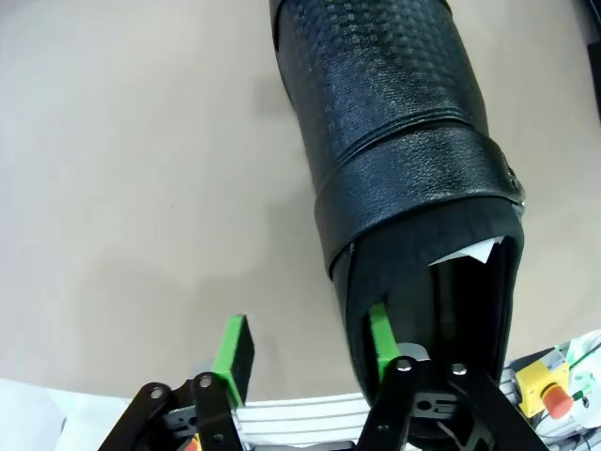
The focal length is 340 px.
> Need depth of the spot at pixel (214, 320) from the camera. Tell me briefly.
The spot at pixel (214, 320) has a depth from the camera of 20.6 cm.
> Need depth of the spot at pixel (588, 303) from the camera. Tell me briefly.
The spot at pixel (588, 303) has a depth from the camera of 20.8 cm.
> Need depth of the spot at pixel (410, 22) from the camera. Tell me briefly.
The spot at pixel (410, 22) has a depth from the camera of 10.5 cm.
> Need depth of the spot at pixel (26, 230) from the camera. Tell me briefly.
The spot at pixel (26, 230) has a depth from the camera of 18.6 cm.
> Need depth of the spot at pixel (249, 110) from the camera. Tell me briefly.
The spot at pixel (249, 110) has a depth from the camera of 16.6 cm.
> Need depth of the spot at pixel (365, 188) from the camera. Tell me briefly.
The spot at pixel (365, 188) has a depth from the camera of 9.7 cm.
